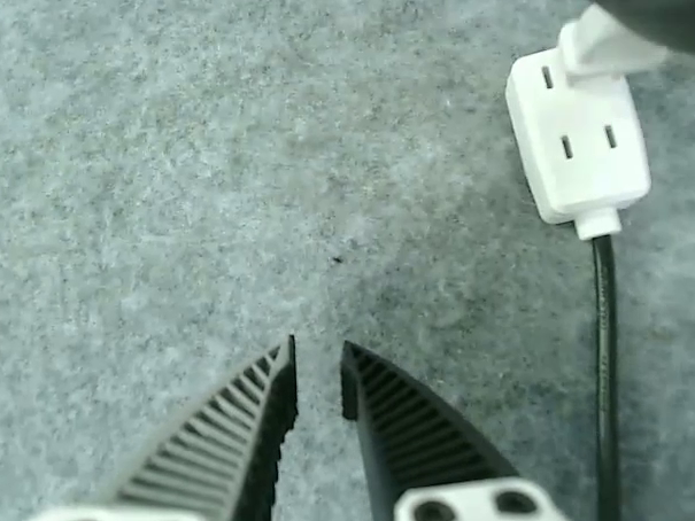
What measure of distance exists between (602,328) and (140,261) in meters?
0.154

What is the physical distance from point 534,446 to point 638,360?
0.039 metres

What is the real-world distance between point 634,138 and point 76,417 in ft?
0.638

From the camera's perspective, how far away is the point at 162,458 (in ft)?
0.289

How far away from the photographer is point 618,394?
14.8cm

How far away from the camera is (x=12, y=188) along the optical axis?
8.09 inches

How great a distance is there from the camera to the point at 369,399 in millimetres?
108

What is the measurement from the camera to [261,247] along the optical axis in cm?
18.0

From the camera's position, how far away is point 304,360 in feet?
0.548

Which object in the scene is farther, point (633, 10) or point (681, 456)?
point (681, 456)

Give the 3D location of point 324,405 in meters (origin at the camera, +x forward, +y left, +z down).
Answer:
(0.162, 0.007, 0.046)

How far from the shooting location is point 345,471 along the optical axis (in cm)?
15.6

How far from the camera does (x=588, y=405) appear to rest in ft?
0.487

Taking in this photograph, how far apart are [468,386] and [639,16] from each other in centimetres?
10.4

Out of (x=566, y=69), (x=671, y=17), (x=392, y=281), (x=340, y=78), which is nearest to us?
(x=671, y=17)

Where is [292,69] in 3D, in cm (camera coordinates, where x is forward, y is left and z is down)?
(19.5, 2.1, -7.1)

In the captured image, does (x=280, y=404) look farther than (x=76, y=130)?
No

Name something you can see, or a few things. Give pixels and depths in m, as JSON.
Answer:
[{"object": "white socket", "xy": [578, 141], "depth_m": 0.146}, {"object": "mat", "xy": [160, 163], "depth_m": 0.196}]
